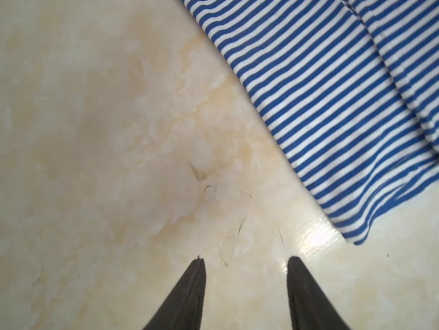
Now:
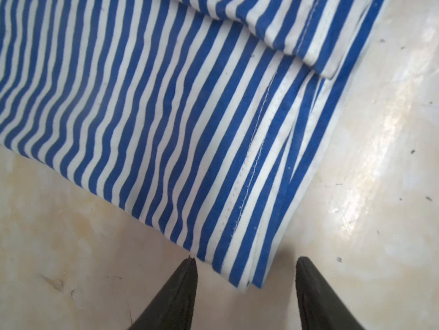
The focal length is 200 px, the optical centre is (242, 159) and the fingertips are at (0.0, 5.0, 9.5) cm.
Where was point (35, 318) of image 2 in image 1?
[165, 188]
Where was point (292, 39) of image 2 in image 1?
out of view
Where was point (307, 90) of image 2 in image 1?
[427, 167]
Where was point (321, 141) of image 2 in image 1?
[416, 193]
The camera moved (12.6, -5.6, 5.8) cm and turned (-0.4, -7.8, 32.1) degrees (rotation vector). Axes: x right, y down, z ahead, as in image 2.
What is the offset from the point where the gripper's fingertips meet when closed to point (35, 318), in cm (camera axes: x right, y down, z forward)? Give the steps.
Match in image 1: (165, 188)
Lens distortion: small
Without the rotation = (165, 188) rotated by (0.4, 7.8, -32.1) degrees = (219, 214)
Shift in x = 219 − 35 = 184 px
Pixels from centre = 219 − 242 = -23 px
Depth = (focal length × move right − pixels from centre × move ahead) ÷ shift = (200 × 12.6 − (-23) × 5.8) ÷ 184 = (2520 − (-133.4)) ÷ 184 = 2653.4 ÷ 184 = 14.4 cm
Right of the camera ≈ -14.9 cm
Down from the camera ≈ 10.7 cm
Offset = (right, down, depth) − fingertips = (-14.9, 10.7, 14.4) − (0.0, 5.0, 9.5) = (-14.9, 5.7, 4.9) cm
Between the fingers? no
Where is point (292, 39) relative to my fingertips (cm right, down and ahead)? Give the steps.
Match in image 1: out of view, so can't triangulate
Depth by eye ≈ 8.2 cm
Right of the camera ≈ 2.1 cm
Down from the camera ≈ -4.6 cm
Offset = (right, down, depth) − fingertips = (2.1, -4.6, 8.2) − (0.0, 5.0, 9.5) = (2.1, -9.6, -1.3) cm
Between the fingers? no
